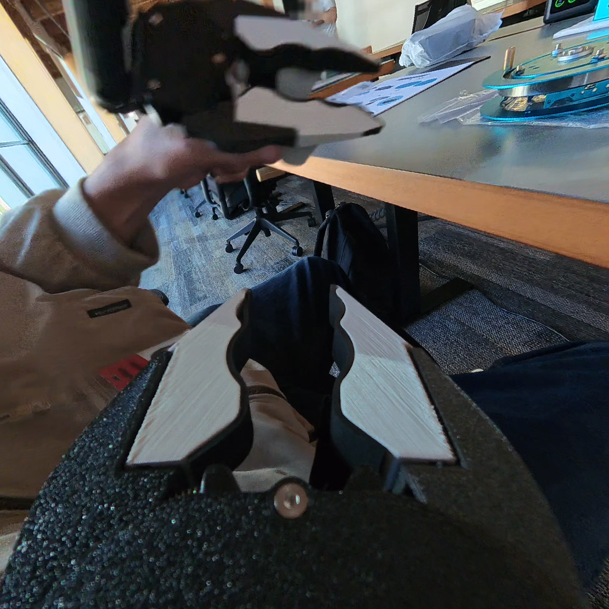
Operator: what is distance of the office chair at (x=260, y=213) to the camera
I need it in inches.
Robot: approximately 77.8 in
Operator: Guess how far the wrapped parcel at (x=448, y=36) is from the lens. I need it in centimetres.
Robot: approximately 63.7 cm
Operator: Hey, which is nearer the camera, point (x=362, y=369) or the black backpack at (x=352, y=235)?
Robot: point (x=362, y=369)
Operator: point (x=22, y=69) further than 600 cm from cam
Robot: nope
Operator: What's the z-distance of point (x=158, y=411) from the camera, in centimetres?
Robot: approximately 7.0 cm
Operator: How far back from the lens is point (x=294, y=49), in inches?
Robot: approximately 7.9 in
